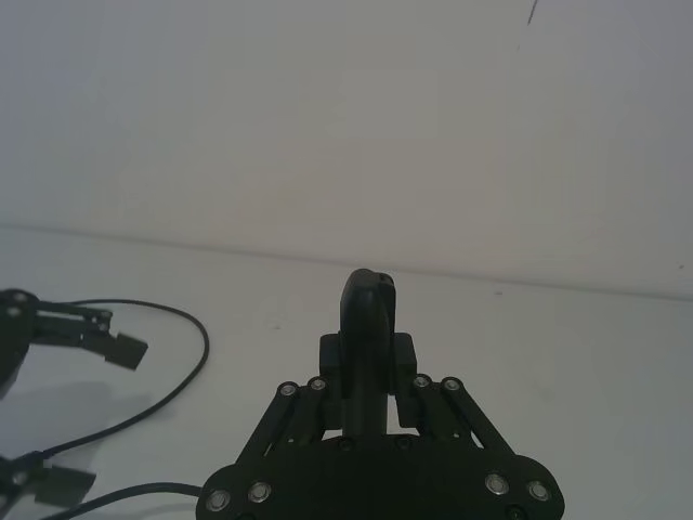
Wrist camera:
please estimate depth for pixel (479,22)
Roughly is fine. 43 centimetres
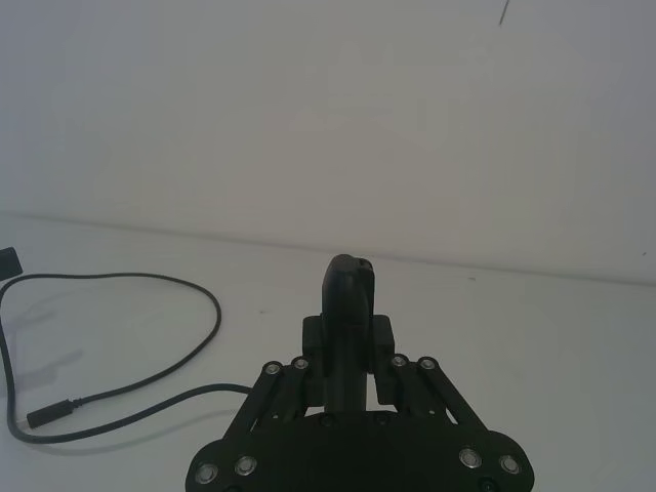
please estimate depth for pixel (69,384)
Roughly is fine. 38 centimetres
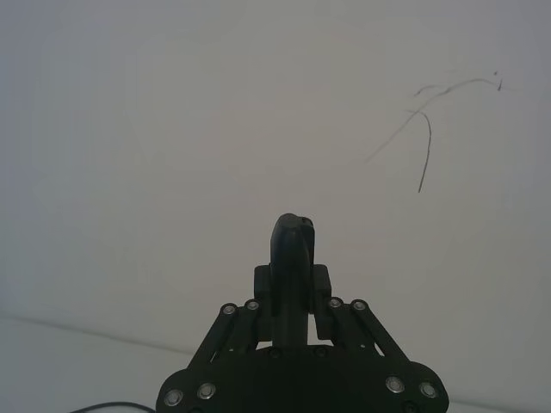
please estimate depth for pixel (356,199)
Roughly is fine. 45 centimetres
